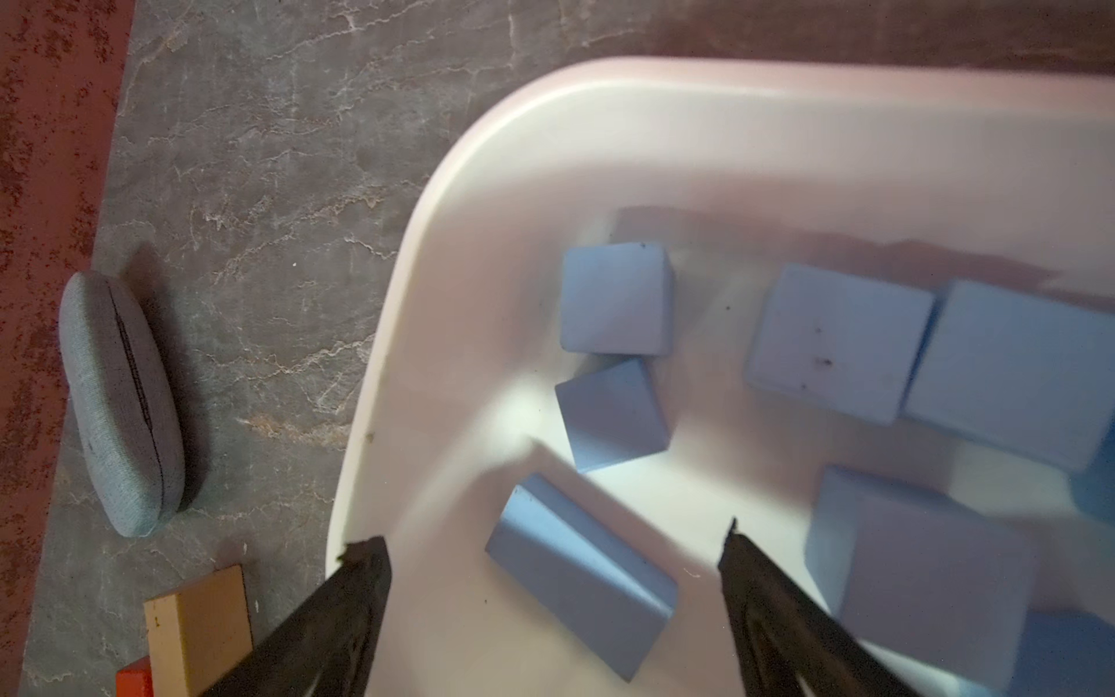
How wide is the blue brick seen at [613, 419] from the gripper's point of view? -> The blue brick seen at [613, 419] is approximately 3.1cm in width.
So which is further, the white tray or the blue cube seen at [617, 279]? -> Of the two, the white tray and the blue cube seen at [617, 279], the farther is the blue cube.
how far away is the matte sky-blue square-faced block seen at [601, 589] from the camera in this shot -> The matte sky-blue square-faced block seen at [601, 589] lies at roughly 12.4cm from the camera.
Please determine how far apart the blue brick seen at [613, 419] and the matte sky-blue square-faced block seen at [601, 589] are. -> From the blue brick seen at [613, 419] to the matte sky-blue square-faced block seen at [601, 589] it is 5.0cm.
